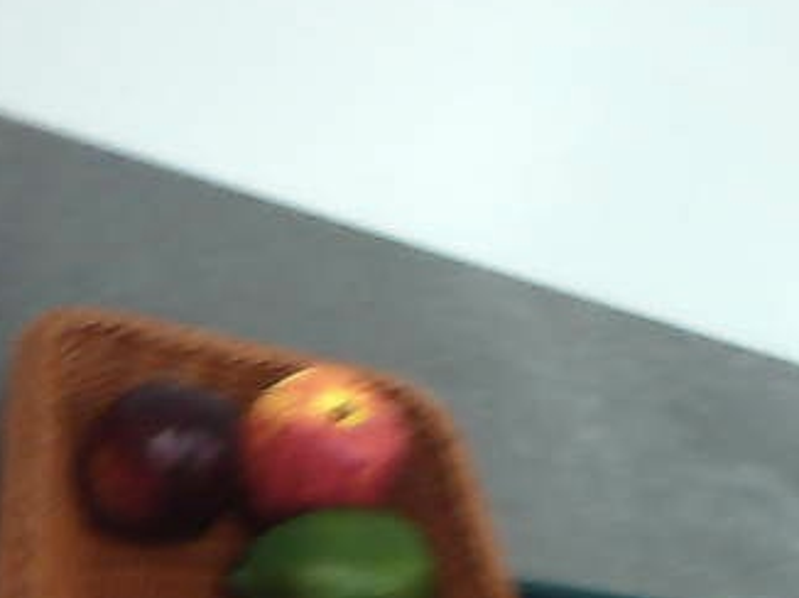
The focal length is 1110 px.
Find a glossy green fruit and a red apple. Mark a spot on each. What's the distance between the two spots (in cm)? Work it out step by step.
Glossy green fruit: at (339, 577), depth ~ 43.4 cm
Red apple: at (329, 442), depth ~ 46.5 cm
Gap in the image plane ~ 5.4 cm
Depth gap = 46.5 - 43.4 = 3.1 cm
Distance = sqrt(gap in the image plane**2 + depth gap**2) = sqrt(5.4**2 + 3.1**2) = 6.2 cm
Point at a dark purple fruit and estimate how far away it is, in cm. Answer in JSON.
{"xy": [158, 461], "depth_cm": 43.3}
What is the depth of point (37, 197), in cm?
64.8
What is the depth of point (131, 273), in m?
0.634
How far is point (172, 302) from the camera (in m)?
0.631
